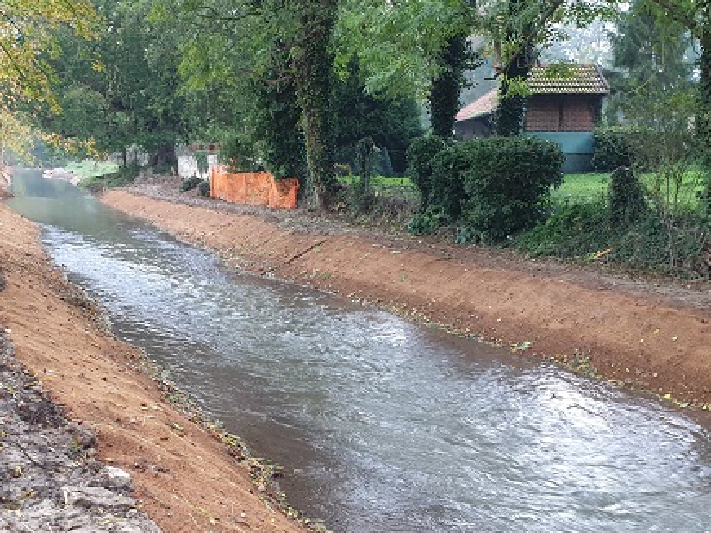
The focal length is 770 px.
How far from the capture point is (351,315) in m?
15.9

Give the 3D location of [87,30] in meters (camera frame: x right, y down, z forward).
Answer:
(-5.66, -4.94, 16.39)

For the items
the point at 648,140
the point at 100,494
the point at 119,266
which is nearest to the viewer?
the point at 100,494

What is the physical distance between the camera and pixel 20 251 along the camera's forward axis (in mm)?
20866

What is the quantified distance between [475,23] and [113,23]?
95.2ft

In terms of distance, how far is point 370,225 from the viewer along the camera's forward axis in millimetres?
21220

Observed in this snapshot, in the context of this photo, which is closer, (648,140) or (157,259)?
(648,140)

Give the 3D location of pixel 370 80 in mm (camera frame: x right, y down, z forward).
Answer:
(329, -4305, 18504)

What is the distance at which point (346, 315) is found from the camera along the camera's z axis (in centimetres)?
1591

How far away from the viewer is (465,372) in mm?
11779

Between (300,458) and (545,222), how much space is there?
32.6 ft

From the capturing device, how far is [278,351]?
43.1ft

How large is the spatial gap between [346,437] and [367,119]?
21.8 metres

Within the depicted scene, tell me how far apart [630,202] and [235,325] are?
7.85 meters

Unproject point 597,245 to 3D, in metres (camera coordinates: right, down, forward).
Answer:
(4.61, -0.37, 15.09)

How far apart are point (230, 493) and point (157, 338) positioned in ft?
27.4

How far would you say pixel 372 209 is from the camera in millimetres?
21784

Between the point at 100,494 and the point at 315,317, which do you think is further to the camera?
the point at 315,317

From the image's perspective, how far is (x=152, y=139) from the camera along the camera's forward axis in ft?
139

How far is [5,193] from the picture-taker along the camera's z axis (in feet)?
156

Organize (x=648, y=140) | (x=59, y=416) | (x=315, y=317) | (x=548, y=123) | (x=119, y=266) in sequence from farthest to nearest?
(x=548, y=123) > (x=119, y=266) > (x=315, y=317) > (x=648, y=140) > (x=59, y=416)

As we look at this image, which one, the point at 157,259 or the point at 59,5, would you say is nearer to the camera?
the point at 59,5

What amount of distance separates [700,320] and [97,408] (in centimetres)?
844
